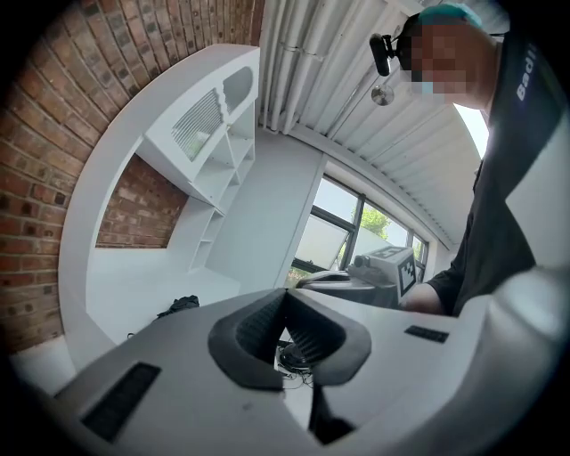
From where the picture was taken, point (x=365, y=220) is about 230.7 cm away.
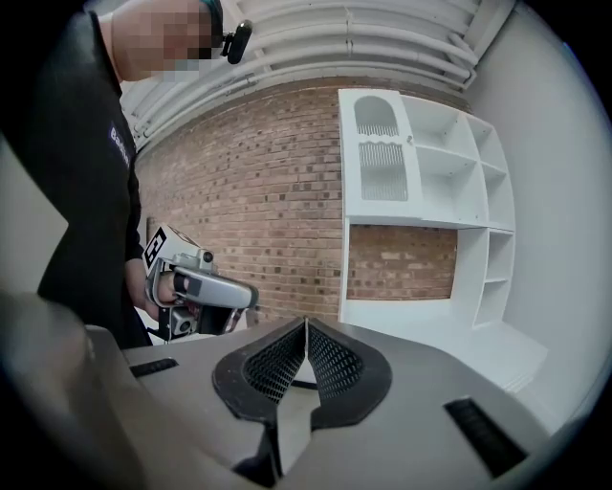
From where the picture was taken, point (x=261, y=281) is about 94.7 cm away.
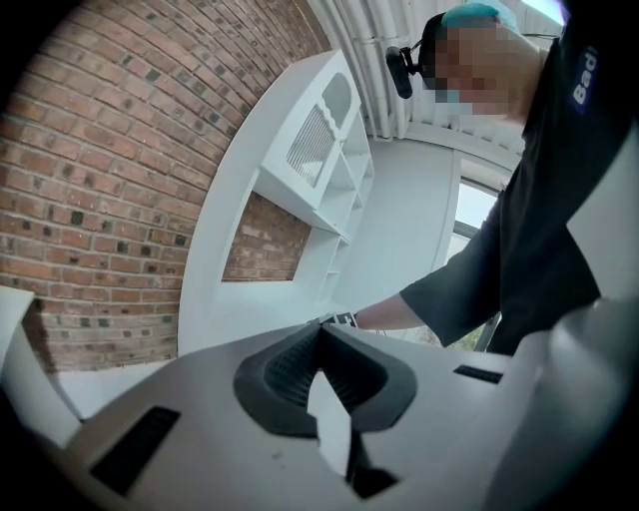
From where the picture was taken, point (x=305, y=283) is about 101.5 cm away.
